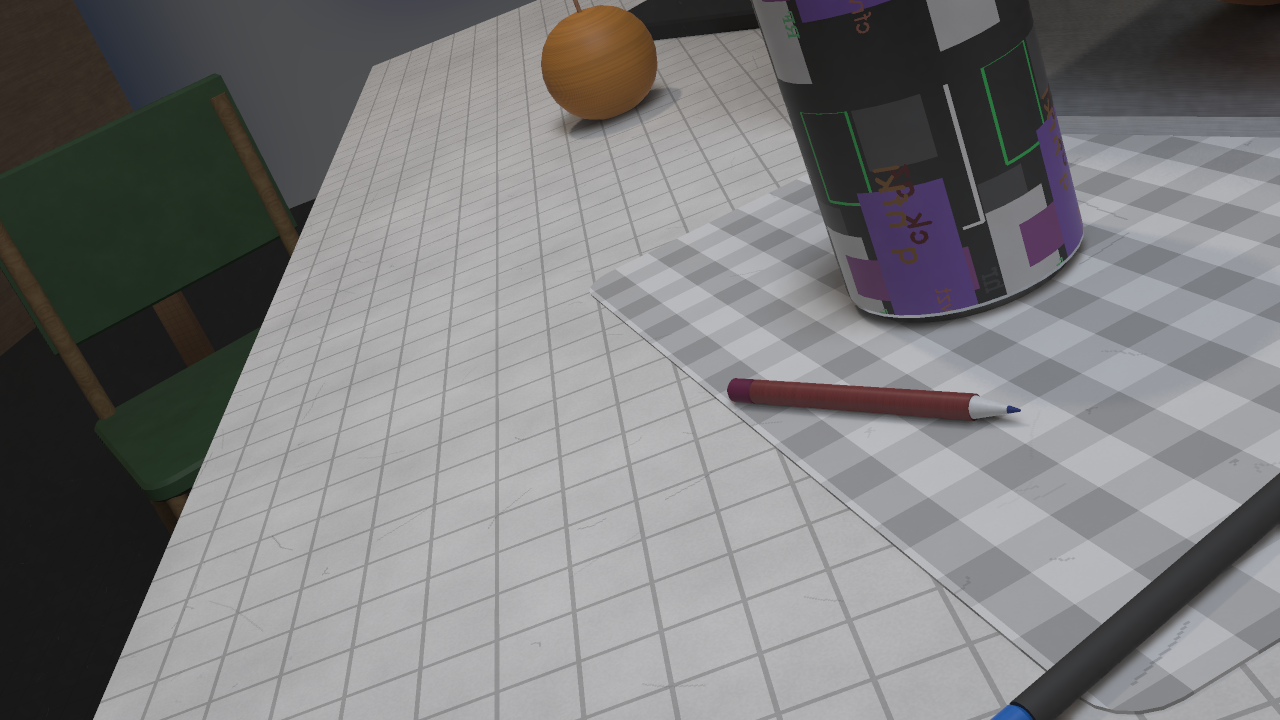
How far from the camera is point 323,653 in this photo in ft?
1.185

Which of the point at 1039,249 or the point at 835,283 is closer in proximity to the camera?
the point at 1039,249

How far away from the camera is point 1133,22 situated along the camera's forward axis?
547 millimetres

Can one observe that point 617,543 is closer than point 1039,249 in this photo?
Yes

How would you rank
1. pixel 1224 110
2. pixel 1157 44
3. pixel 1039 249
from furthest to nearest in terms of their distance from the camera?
pixel 1157 44
pixel 1224 110
pixel 1039 249

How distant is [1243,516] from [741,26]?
1.962ft

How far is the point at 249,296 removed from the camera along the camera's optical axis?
4.134 m

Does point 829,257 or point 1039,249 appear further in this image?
point 829,257

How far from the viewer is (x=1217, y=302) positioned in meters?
0.352

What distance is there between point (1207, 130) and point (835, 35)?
0.518 feet

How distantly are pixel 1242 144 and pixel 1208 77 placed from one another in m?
0.050

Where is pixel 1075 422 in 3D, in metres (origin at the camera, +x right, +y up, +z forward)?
(0.106, -0.015, 0.327)

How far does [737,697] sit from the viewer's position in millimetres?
285

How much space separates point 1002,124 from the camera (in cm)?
36.9

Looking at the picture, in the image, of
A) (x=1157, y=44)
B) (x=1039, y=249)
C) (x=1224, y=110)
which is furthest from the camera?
(x=1157, y=44)

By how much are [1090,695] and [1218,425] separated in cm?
8.8

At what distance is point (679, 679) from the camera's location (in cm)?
29.8

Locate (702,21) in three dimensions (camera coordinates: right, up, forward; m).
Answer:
(0.039, 0.210, 0.836)

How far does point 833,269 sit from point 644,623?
179 mm

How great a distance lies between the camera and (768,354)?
1.377ft

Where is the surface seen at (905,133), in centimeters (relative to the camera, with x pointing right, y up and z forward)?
(7.2, 6.2, 36.7)

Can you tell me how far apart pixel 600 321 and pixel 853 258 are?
123 millimetres

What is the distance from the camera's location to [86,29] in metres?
5.428
